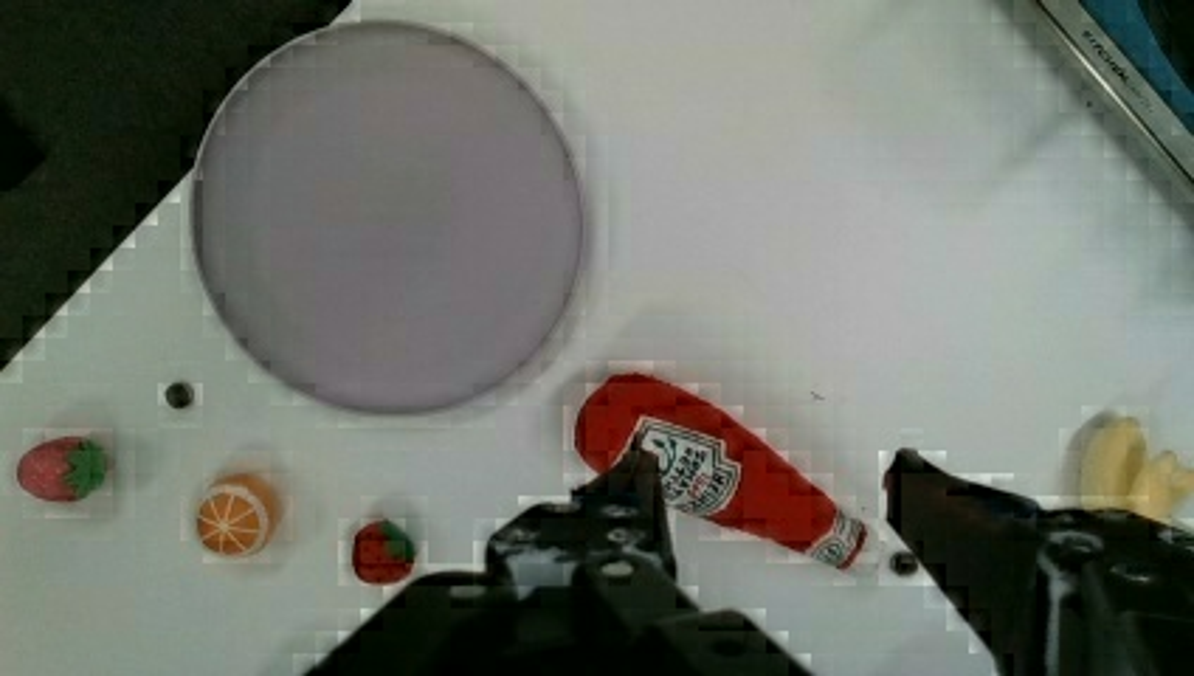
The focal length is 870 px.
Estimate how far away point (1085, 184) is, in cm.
57.0
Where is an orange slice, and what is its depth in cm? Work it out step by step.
Position in the image: (237, 508)
Endpoints: (237, 477), (237, 556)
Apparent span = 556 - 477 = 79 px
Actual span: about 4.8 cm
Distance from the camera = focal length * actual span / apparent span = 870 * 4.8 / 79 = 52.9 cm
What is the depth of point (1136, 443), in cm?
56.4
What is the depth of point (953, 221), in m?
0.565
